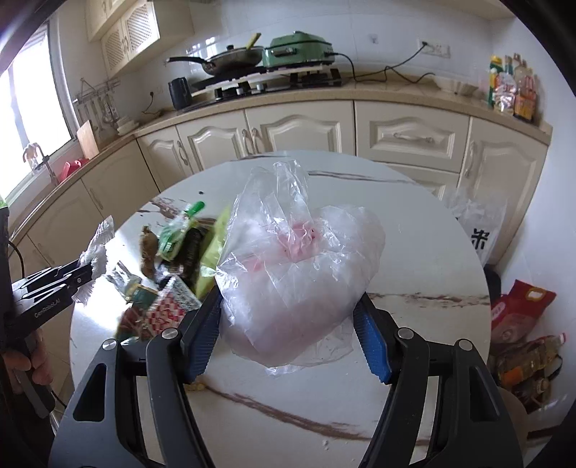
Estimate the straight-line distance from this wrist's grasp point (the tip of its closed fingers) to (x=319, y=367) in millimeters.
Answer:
73

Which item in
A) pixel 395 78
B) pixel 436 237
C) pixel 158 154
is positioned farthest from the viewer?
pixel 158 154

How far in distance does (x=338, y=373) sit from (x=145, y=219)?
38.8 centimetres

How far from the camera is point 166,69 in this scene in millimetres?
1203

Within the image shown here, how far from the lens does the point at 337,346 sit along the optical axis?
108 millimetres

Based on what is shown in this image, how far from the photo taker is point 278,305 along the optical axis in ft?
0.301

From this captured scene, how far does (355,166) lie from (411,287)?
24.5 cm

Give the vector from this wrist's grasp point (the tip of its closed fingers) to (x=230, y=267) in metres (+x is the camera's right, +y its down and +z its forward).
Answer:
(-0.028, -0.019, -0.023)

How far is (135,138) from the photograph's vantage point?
103.3cm

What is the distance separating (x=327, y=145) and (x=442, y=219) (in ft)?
1.952

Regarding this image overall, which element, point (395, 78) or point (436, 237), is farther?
point (395, 78)

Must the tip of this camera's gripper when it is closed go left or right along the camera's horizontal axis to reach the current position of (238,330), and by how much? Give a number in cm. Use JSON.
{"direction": "left", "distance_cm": 2.3}

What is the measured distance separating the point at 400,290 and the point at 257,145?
2.654ft

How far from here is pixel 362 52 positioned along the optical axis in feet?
2.716

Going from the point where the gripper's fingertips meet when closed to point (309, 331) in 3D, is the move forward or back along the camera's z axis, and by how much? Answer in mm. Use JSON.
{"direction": "back", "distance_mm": 33}

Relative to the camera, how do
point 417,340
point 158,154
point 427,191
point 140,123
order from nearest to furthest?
point 417,340
point 427,191
point 158,154
point 140,123

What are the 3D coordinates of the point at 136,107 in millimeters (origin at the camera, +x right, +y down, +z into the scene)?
(-1301, -1088, 1383)

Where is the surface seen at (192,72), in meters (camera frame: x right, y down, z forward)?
(-0.674, -1.150, 1.185)

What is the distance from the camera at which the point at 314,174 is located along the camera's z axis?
357mm

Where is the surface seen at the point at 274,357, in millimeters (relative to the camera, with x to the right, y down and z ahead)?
(-5, 61, 96)

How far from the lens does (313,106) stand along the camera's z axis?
0.660 metres

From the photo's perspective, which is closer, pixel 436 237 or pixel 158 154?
pixel 436 237

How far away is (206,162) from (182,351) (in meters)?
1.070

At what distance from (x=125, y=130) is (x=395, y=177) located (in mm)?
1789

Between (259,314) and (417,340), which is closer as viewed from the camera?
(417,340)

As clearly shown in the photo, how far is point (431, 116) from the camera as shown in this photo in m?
0.527

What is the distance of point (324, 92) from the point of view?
612mm
